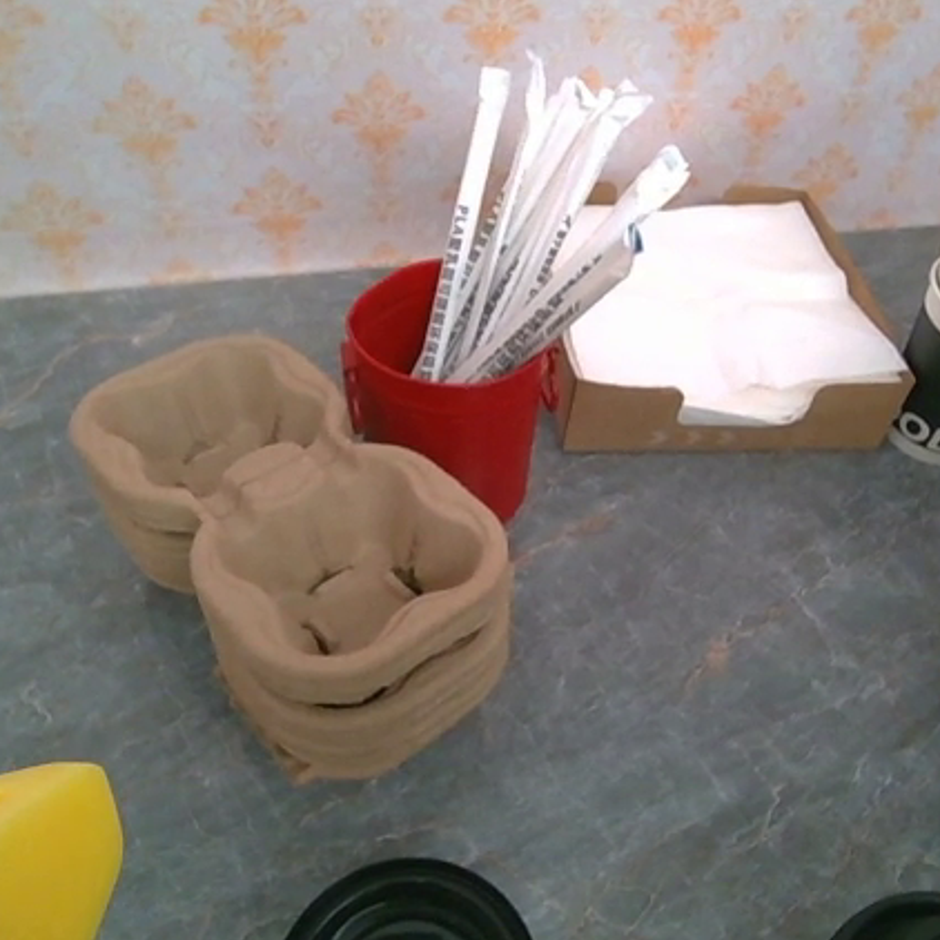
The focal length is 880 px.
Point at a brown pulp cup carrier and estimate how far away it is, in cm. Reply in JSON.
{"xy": [344, 569], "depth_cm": 37.1}
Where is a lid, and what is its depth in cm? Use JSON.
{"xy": [408, 936], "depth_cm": 30.6}
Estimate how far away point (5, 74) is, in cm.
49.2
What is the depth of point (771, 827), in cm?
39.0
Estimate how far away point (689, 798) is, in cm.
39.4
